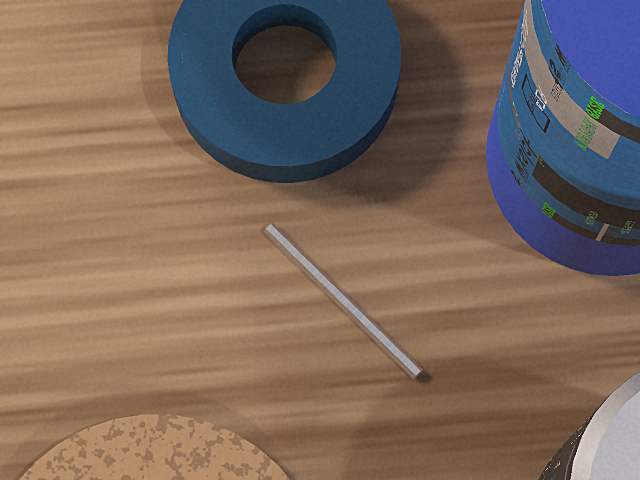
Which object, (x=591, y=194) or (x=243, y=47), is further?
(x=243, y=47)

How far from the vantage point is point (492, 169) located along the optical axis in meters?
0.573

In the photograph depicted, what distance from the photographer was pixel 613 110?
1.433 feet

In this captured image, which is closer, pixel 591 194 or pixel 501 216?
pixel 591 194

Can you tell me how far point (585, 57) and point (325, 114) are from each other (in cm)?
15.7

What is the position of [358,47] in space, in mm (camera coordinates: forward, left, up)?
(575, -12, 58)

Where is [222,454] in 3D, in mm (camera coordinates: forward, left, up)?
(561, 29, -63)

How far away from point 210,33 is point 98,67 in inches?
1.62

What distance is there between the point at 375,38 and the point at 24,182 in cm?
11.7

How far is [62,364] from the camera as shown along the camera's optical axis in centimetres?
57.2

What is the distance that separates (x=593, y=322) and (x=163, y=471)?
137 mm

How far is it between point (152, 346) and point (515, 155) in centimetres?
12.7

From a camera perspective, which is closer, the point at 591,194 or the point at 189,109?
the point at 591,194

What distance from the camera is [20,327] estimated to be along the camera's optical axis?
574mm

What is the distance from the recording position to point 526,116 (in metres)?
0.497

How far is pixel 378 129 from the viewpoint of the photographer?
580 mm

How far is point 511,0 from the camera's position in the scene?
0.599 m

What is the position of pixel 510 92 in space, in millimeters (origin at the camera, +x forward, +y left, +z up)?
(511, -51, 40)

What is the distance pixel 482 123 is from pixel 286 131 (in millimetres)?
64

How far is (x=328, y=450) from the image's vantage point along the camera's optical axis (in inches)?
22.26

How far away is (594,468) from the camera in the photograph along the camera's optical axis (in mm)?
454
